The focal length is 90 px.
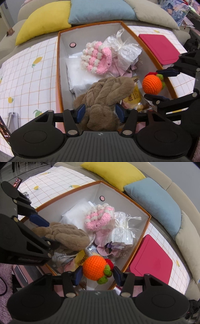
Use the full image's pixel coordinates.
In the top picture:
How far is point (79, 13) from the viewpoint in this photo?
1.288 ft

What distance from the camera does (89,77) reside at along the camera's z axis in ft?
0.779

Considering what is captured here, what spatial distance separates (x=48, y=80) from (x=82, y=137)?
295 mm

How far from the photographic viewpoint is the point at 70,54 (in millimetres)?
330

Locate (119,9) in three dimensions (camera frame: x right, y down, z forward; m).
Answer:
(0.112, -0.431, 0.412)

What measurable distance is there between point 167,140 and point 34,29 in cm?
65.7

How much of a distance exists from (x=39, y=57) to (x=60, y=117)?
0.383 meters

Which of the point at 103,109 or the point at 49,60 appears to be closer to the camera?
the point at 103,109

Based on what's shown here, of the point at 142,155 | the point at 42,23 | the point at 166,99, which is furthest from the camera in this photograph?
the point at 42,23

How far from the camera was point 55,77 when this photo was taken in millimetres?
296

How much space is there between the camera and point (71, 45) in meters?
0.297

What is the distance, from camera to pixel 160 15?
1.365ft

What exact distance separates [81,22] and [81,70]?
35.8 centimetres

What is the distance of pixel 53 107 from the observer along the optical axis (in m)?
0.248

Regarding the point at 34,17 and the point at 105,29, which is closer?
the point at 105,29

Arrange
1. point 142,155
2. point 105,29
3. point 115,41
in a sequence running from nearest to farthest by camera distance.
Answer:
point 142,155, point 115,41, point 105,29

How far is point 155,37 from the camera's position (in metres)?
0.216

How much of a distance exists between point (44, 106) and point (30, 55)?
299mm

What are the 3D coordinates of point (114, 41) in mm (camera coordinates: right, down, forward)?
(37, -111, 227)

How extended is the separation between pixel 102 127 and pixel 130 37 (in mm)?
254

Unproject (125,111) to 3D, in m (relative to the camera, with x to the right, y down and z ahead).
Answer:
(0.030, 0.034, 0.104)

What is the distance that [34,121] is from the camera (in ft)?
0.208
